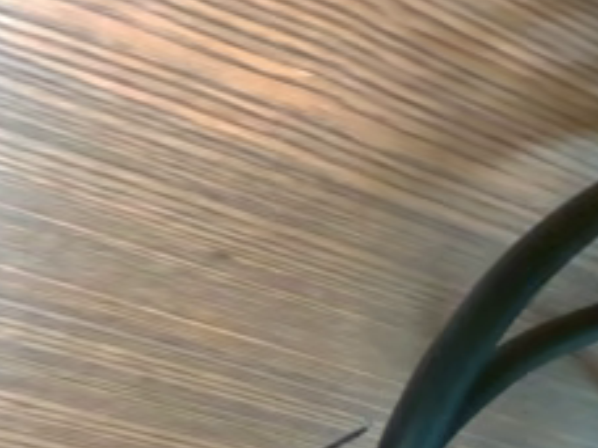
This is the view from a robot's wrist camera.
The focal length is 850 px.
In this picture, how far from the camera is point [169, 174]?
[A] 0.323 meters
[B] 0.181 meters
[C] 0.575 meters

B

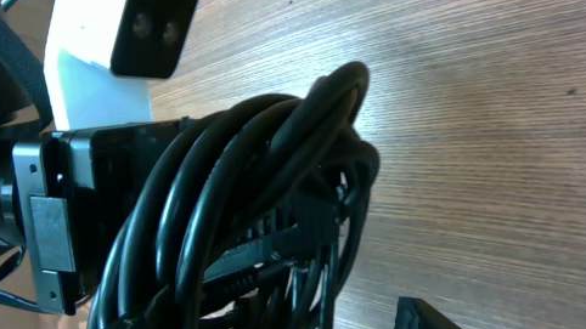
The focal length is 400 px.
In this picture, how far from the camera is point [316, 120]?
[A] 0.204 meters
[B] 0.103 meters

B

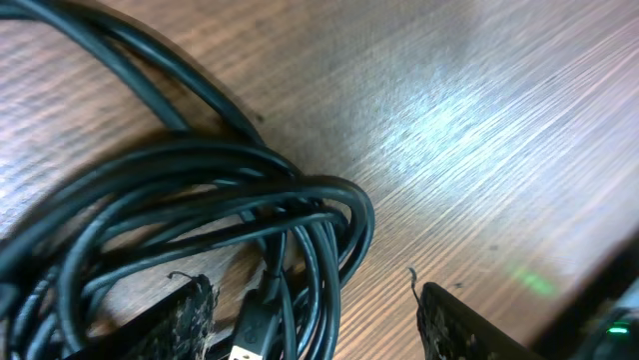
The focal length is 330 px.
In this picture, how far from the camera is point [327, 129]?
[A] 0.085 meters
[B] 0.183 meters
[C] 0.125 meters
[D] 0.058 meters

C

